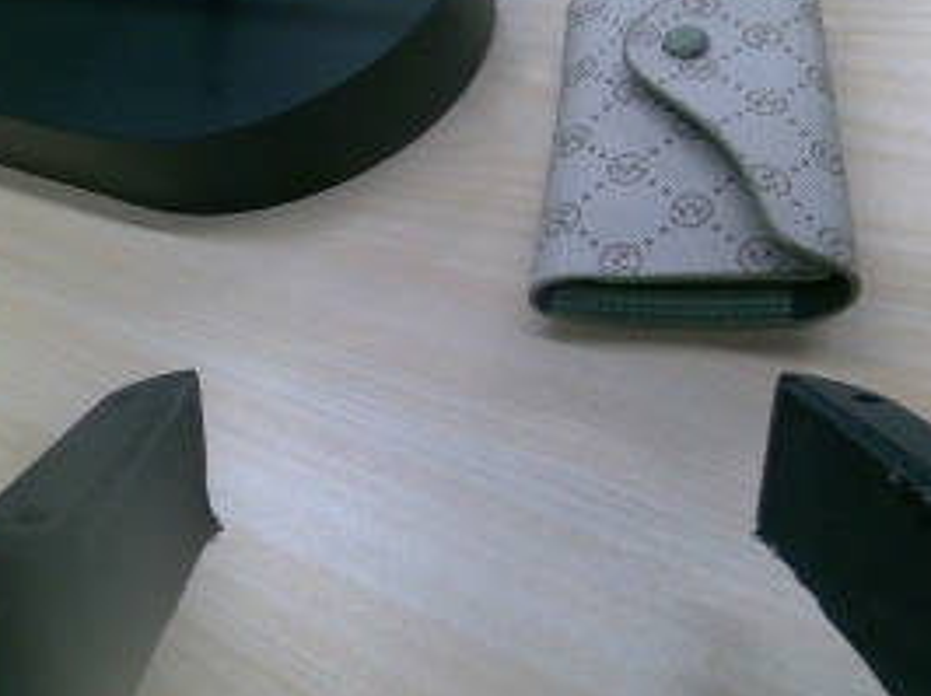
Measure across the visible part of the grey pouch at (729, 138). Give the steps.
True span ~ 6.1 cm
Edge pixels: (554, 138), (838, 138)
Apparent span = 838 - 554 = 284 px
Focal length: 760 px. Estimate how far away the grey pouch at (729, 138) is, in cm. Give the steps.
Distance = focal length * true span / apparent span = 760 * 6.1 / 284 = 16.3 cm
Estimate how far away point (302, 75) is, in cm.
24.7
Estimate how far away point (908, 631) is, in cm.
7.1
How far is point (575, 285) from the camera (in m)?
0.168
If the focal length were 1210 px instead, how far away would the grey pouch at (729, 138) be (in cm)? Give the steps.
Distance = focal length * true span / apparent span = 1210 * 6.1 / 284 = 26.0 cm
